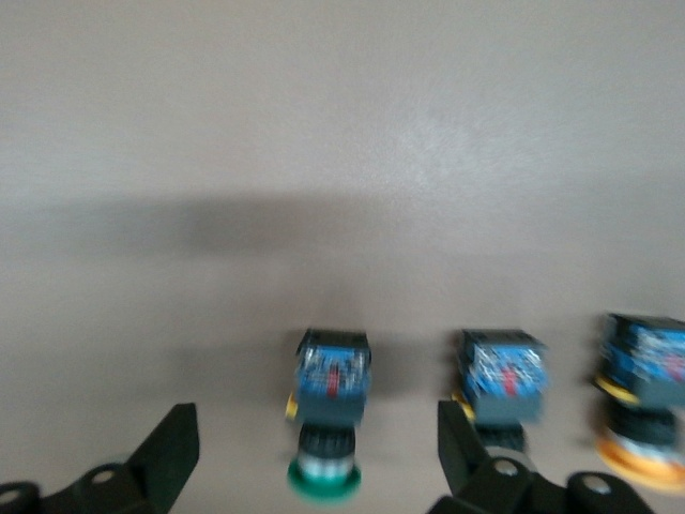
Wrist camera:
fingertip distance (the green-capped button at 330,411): 2.8 cm.
